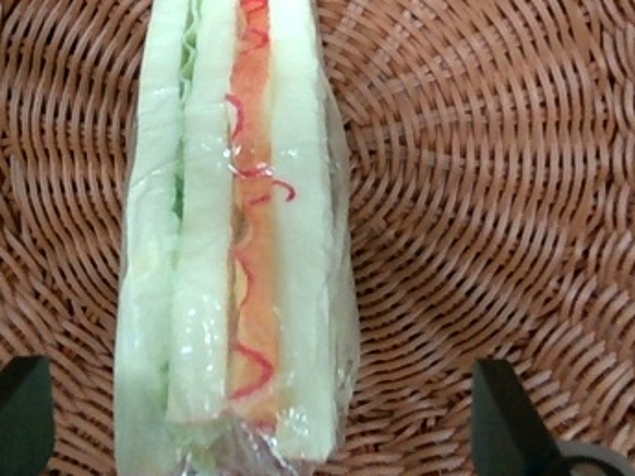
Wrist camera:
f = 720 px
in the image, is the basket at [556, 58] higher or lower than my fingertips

In the image, the basket at [556, 58] appears higher than the fingertips.

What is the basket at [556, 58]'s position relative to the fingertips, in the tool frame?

The move is 9.2 cm to the right, 6.6 cm up and 8.7 cm forward.

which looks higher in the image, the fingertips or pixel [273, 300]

In the image, pixel [273, 300] appears higher than the fingertips.

